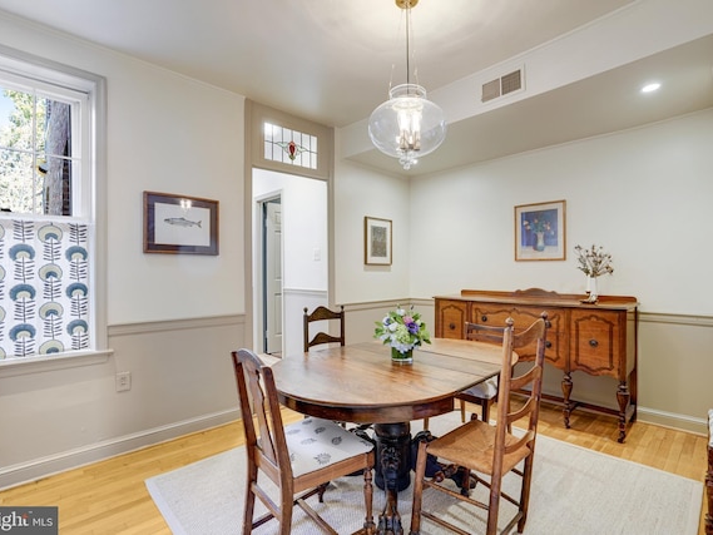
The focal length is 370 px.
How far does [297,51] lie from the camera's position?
8.50ft

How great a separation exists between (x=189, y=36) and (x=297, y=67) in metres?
0.72

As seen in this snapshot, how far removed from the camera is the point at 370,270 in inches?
173

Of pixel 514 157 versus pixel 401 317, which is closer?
pixel 401 317

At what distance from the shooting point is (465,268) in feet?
14.0

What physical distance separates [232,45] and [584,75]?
2.30 metres

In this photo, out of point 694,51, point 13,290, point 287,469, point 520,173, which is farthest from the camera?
point 520,173

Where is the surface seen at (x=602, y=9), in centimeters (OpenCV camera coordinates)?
(144, -151, 212)

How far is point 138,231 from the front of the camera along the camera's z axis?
2816 mm

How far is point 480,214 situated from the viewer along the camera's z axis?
414 cm

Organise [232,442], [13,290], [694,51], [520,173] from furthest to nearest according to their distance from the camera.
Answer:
[520,173], [232,442], [13,290], [694,51]

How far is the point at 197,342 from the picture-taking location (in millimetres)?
3100

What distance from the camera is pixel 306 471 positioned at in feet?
5.02

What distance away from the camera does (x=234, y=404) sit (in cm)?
332

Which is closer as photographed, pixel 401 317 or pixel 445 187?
pixel 401 317

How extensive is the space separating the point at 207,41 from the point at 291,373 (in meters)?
2.21

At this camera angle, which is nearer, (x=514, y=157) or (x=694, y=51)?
(x=694, y=51)

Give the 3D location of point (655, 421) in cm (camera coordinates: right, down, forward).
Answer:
(248, 128, 299)

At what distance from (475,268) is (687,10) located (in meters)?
2.68

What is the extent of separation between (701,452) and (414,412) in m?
2.46

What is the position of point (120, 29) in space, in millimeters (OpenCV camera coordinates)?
(-1469, -1491, 2412)

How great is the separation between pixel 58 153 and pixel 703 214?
15.4 ft

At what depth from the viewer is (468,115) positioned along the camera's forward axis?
2925 mm
